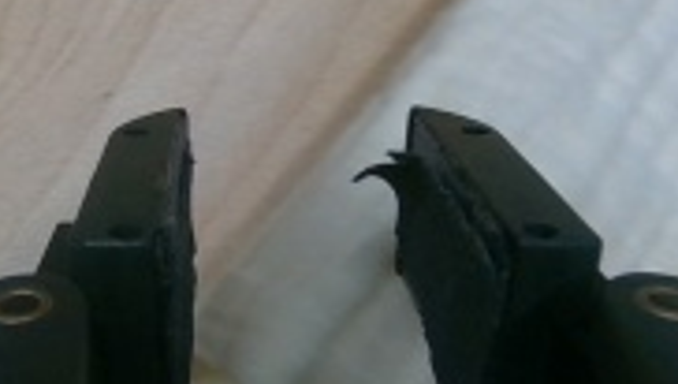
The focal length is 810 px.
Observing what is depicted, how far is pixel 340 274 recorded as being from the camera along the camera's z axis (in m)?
0.139

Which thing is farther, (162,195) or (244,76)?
(244,76)

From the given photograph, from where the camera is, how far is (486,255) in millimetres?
85

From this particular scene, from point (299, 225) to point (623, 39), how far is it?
0.240ft

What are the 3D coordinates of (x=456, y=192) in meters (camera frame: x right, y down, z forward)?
(0.013, 0.000, 0.094)

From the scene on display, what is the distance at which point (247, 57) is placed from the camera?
152 millimetres

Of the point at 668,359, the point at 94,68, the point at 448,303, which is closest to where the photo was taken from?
the point at 668,359

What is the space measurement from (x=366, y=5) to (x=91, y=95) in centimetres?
5.6

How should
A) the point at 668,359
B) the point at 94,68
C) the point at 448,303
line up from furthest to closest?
1. the point at 94,68
2. the point at 448,303
3. the point at 668,359

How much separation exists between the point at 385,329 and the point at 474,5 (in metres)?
0.067

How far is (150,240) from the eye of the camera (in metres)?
0.076

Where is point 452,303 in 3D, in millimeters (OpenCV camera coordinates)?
(12, 13, 94)

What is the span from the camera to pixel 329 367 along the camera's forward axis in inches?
5.26

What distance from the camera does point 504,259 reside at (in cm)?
8.1

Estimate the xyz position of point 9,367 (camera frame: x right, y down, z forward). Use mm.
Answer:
(-27, 14, 64)

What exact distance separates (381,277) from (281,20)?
53 mm

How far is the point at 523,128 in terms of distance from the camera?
15.3cm

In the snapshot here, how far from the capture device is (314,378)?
0.133m

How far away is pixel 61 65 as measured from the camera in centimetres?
14.7

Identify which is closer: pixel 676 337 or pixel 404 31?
pixel 676 337

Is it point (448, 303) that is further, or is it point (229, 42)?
point (229, 42)

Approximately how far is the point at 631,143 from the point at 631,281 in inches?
3.13
